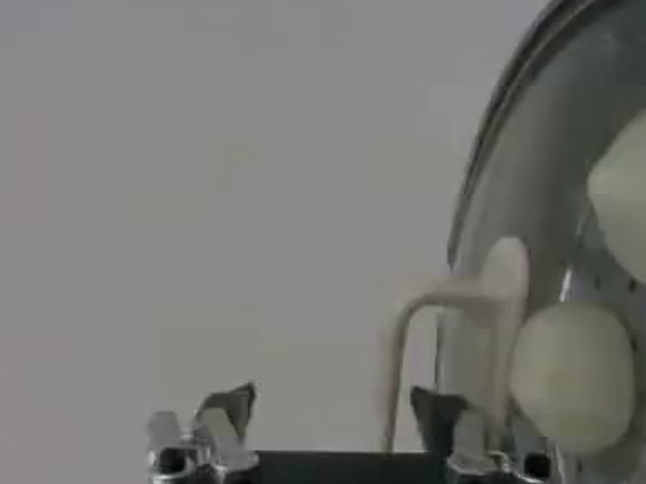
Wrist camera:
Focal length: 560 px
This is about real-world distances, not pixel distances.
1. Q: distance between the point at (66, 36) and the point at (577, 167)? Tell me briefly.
Roughly 40.7 cm in a straight line.
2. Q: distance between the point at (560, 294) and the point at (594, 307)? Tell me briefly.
Roughly 2.3 cm in a straight line.
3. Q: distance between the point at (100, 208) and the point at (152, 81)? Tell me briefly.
Roughly 11.6 cm in a straight line.
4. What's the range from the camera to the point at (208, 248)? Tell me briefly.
Looks like 48.4 cm.
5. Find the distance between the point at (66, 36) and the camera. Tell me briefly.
Roughly 45.9 cm.
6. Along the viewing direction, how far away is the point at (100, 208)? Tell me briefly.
It's roughly 47.7 cm from the lens.
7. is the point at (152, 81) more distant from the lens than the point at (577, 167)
yes
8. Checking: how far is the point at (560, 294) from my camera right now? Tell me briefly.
It's about 30.3 cm away.
